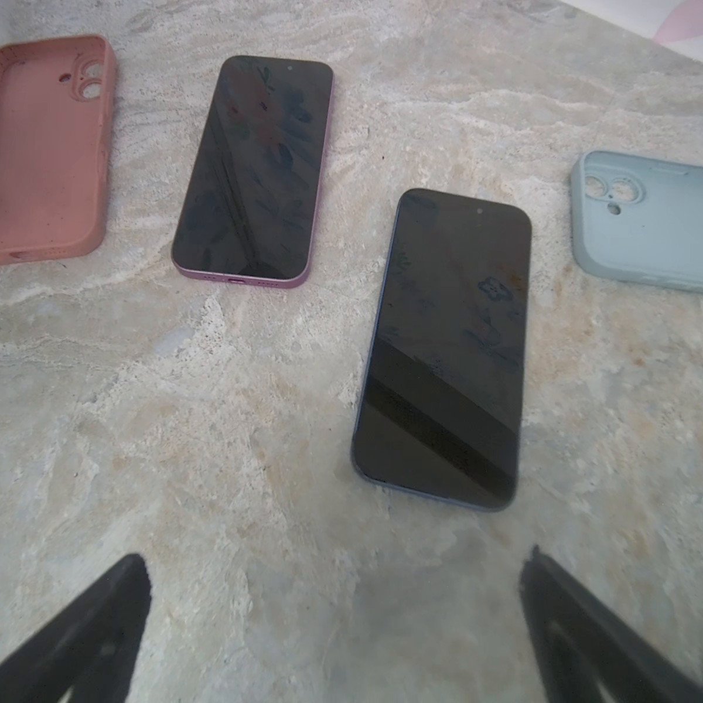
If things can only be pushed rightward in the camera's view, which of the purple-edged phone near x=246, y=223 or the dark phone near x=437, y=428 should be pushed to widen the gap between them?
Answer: The dark phone
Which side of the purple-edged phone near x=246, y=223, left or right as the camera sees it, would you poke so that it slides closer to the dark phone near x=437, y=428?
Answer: Left
